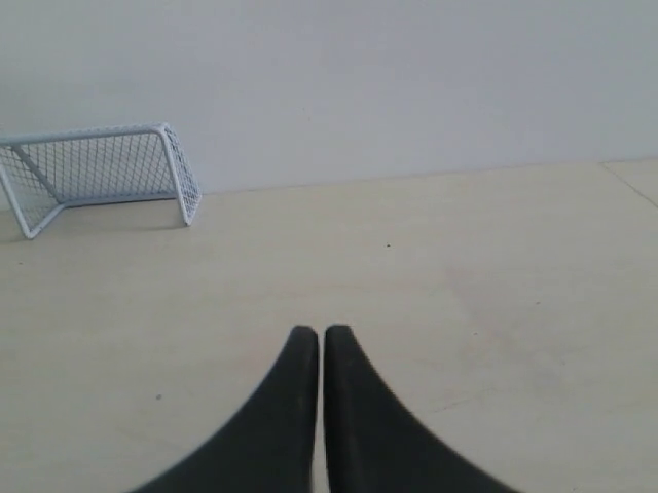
Input: Looking from the camera, how much further away is point (423, 24) than point (151, 390)?
Output: about 0.186 metres
Input: How much distance separates the camera from point (628, 294)?
Output: about 0.438 metres
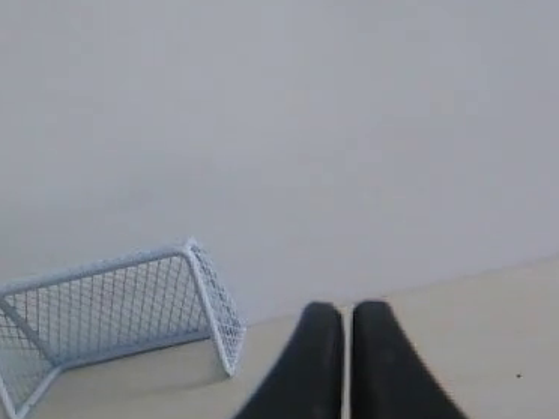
Input: How much distance separates the camera from point (290, 60)?
Output: about 0.631 metres
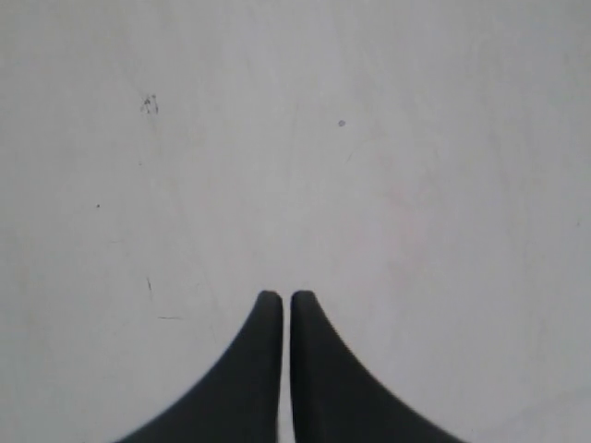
Input: How much distance separates the camera from point (91, 62)?
Output: about 0.280 metres
